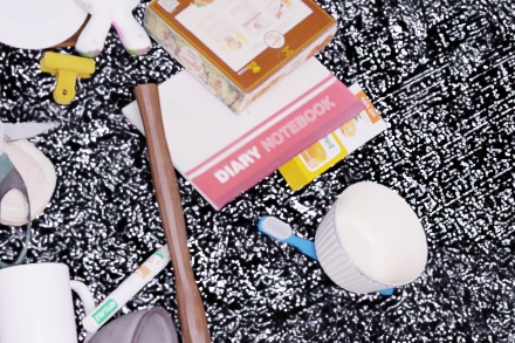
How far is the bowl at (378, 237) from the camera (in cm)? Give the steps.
Endpoints: (314, 244), (427, 244)
Actual size ≈ 11.7 cm
Apparent size = 427 - 314 = 113 px
Focal length ≈ 1070 px
Distance = focal length * actual size / apparent size = 1070 * 11.7 / 113 = 110.8 cm
